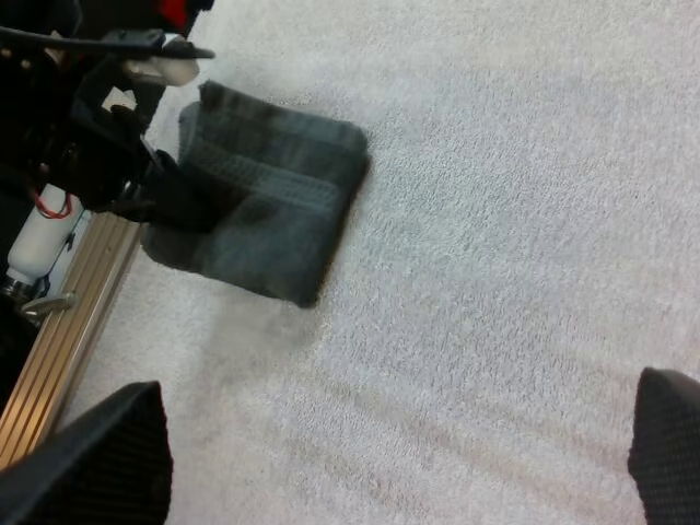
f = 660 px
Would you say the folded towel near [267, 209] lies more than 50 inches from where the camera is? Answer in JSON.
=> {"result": false}
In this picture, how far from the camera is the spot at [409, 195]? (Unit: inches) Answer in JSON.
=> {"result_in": 19.6}
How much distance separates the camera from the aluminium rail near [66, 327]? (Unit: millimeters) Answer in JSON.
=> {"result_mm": 652}
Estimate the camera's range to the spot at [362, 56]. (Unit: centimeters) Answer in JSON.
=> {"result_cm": 58.2}
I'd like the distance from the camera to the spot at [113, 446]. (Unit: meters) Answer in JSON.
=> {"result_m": 0.088}
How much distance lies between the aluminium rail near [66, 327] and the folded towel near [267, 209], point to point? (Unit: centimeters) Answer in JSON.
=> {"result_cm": 26.6}
